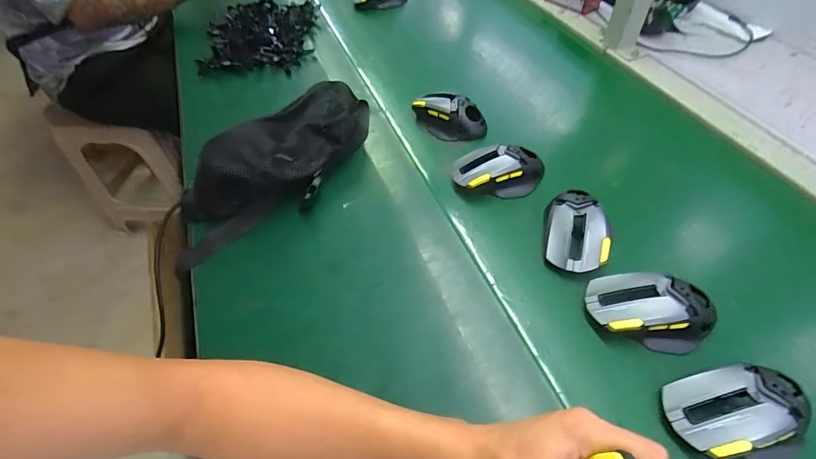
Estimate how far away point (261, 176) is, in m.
0.488
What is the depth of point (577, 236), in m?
0.437
